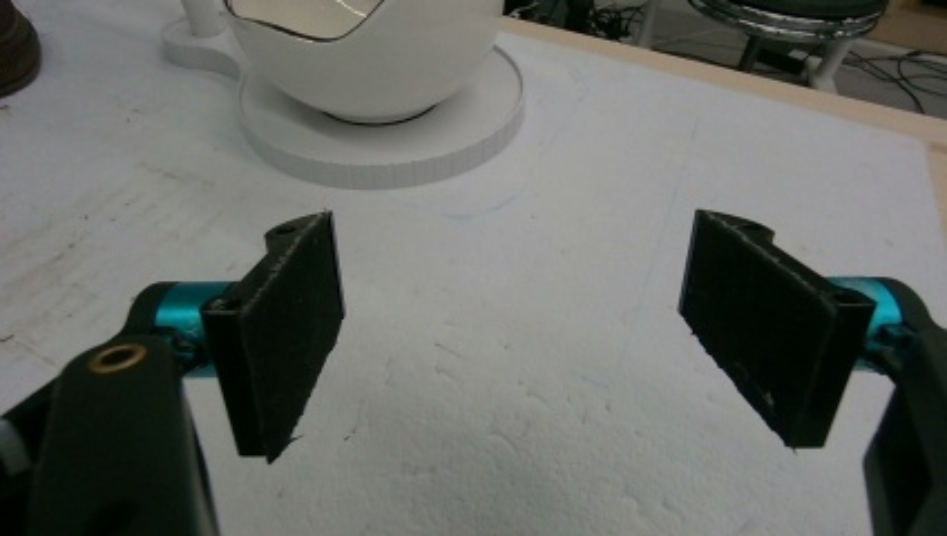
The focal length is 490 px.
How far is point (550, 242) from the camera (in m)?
0.22
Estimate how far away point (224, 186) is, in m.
0.24
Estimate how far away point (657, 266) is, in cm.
21.3
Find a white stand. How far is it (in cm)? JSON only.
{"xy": [418, 150], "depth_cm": 24.3}
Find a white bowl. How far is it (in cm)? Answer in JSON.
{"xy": [369, 59], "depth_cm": 20.5}
